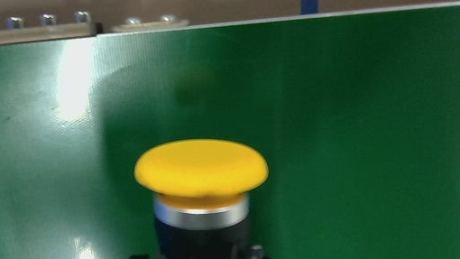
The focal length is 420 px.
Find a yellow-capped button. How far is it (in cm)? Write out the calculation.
Position in the image: (202, 168)
Edge pixels: (135, 169), (267, 169)
Size in the image = 267 - 135 = 132 px
Physical size ≈ 4.5 cm
Depth = focal length × physical size / size in the image = 420 × 4.5 / 132 = 14.3 cm
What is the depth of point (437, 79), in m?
0.182
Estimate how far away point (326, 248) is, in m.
0.200
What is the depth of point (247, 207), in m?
0.138
